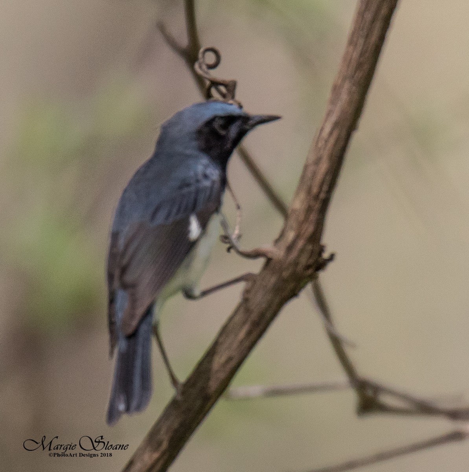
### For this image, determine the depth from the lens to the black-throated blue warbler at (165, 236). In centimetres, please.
32.8 cm

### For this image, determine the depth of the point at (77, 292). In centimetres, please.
35.4 cm

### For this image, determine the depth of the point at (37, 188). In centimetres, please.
35.9 cm

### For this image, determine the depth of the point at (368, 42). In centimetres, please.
27.1 cm

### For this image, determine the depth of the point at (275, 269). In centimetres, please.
28.6 cm

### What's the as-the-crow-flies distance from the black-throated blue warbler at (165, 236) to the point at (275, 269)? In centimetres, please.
5.6 cm

